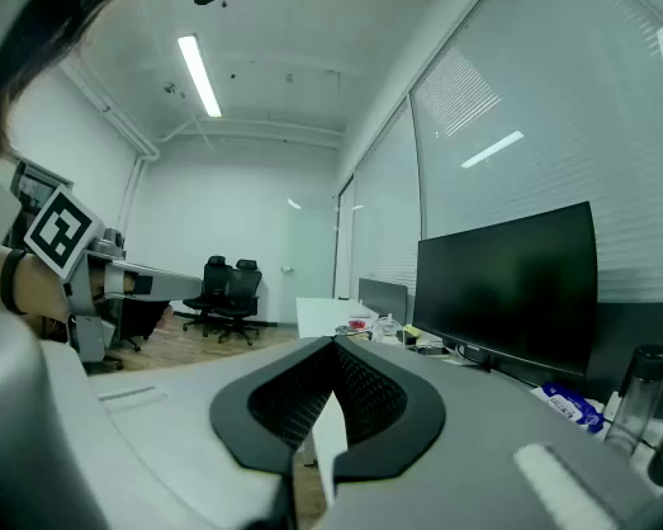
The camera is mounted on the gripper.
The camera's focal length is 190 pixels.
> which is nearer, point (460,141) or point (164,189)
Point (460,141)
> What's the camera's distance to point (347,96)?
About 2.21 m
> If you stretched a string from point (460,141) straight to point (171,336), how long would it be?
About 3.39 m
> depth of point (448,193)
About 0.77 m
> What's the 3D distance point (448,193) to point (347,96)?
About 2.63 m
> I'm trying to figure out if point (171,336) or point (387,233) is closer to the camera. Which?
Point (387,233)
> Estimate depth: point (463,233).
About 0.53 m
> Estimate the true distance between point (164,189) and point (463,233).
About 4.45 m
